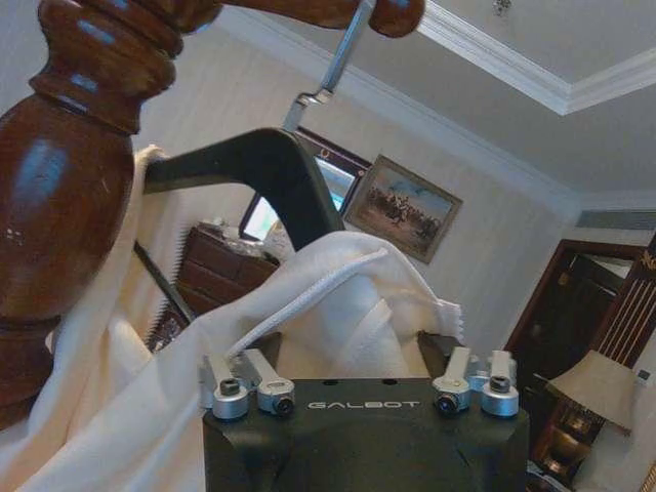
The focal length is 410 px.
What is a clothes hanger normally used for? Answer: It is used for hanging up clothes so they stay neat and uncreased.
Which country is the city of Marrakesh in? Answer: Marrakesh is in Morocco.
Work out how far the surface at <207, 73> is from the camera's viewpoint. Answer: Measured from the camera, the surface at <207, 73> is 312 cm away.
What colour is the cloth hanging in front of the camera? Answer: Cream or off-white
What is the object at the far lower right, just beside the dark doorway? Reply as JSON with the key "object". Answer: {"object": "table lamp"}
